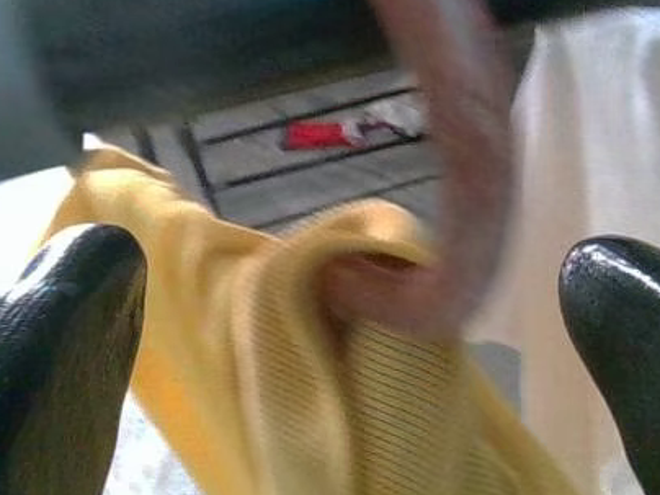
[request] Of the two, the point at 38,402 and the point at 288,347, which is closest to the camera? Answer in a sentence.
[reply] The point at 38,402 is closest.
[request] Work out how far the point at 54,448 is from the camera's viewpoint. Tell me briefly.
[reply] Estimated at 6.7 cm.
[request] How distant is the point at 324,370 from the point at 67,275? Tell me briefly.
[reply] Close to 3.4 cm.
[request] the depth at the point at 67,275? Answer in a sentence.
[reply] Its depth is about 8.0 cm.
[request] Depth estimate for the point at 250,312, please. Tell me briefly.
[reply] Depth: 9.3 cm.
